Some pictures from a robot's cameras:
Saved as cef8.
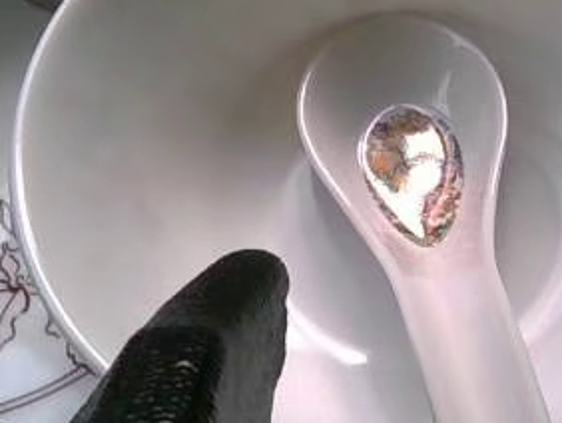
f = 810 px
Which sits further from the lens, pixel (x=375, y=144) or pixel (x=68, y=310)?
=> pixel (x=375, y=144)
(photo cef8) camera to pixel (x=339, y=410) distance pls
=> 13.2 cm
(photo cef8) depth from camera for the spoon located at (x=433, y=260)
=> 14.5 cm
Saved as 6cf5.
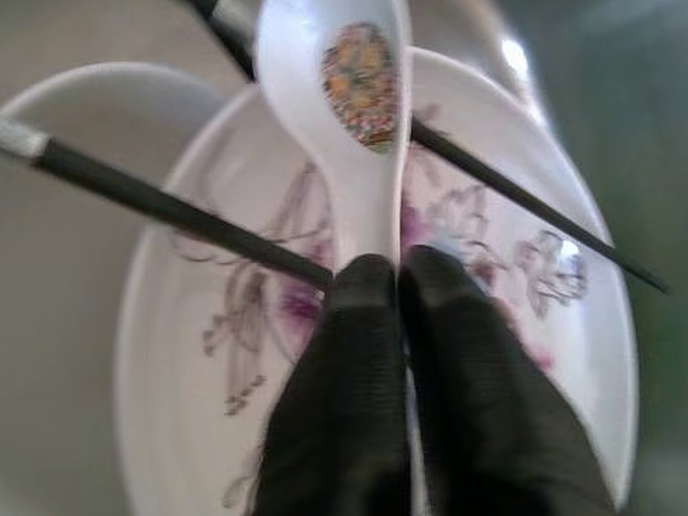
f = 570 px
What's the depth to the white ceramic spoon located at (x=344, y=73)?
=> 14.0 cm
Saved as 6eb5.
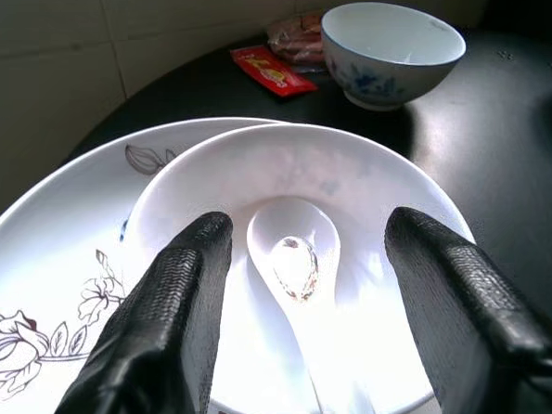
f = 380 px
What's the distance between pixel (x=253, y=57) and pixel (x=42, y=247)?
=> 25.1 cm
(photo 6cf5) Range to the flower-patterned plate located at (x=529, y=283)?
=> 23.4 cm
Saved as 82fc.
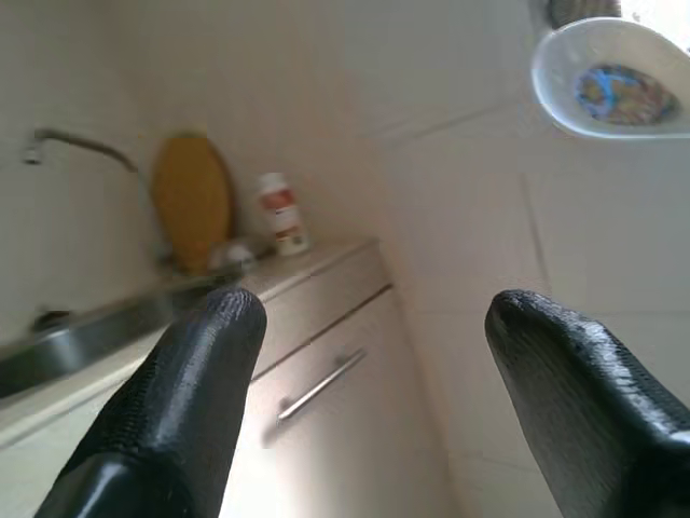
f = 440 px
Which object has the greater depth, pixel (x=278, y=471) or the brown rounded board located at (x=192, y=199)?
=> the brown rounded board located at (x=192, y=199)
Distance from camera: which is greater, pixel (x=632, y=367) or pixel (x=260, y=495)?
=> pixel (x=260, y=495)
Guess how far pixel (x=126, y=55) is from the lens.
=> 93.5 cm
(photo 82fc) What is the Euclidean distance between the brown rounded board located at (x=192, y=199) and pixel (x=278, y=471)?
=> 58.2 cm
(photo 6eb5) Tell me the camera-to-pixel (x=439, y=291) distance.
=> 7.2 cm
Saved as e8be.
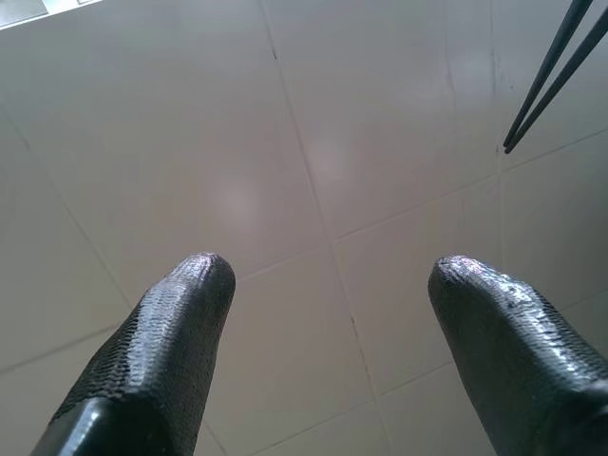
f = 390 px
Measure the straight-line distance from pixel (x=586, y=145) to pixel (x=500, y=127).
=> 12.0 cm
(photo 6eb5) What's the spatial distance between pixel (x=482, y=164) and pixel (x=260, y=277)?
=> 19.2 cm
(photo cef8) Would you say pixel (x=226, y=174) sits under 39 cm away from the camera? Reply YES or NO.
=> YES
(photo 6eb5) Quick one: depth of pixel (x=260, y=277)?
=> 17.3 cm
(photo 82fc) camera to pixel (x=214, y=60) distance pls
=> 79.1 cm
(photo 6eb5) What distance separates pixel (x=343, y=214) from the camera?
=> 18.5 cm
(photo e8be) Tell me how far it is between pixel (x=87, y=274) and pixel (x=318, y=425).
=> 33.0 cm
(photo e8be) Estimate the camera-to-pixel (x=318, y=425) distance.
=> 48.3 cm
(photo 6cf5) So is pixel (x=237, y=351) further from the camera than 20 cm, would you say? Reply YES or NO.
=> NO
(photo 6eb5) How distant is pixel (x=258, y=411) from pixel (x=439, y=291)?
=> 6.8 cm
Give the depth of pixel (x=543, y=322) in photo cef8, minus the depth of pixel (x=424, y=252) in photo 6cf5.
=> 4.5 cm
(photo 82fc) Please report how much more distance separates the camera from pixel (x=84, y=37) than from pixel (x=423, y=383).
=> 16.2 cm
